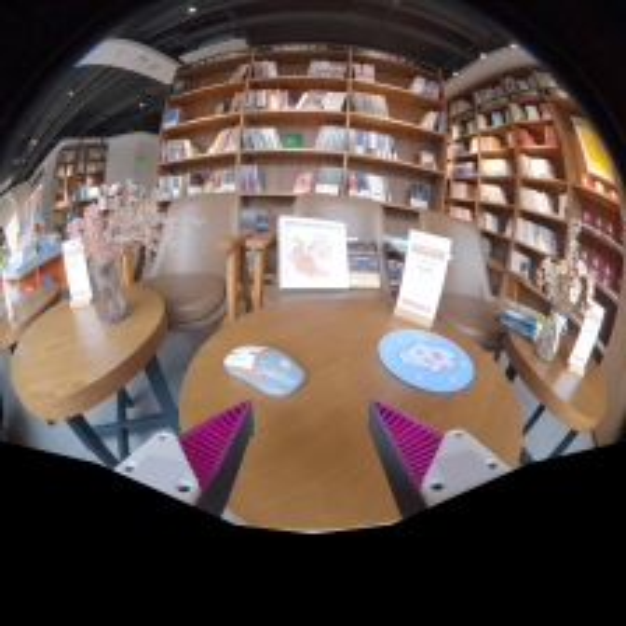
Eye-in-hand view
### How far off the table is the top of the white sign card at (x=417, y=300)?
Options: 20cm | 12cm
20cm

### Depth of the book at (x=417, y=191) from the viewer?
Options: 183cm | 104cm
183cm

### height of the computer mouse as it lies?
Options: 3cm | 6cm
3cm

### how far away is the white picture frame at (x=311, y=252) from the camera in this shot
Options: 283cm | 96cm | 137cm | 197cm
96cm

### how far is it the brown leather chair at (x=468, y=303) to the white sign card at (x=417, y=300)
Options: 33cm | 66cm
66cm

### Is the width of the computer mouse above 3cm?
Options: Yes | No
Yes

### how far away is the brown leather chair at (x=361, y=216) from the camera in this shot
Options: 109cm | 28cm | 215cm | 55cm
109cm

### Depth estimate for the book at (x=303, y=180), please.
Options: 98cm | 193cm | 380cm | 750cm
193cm

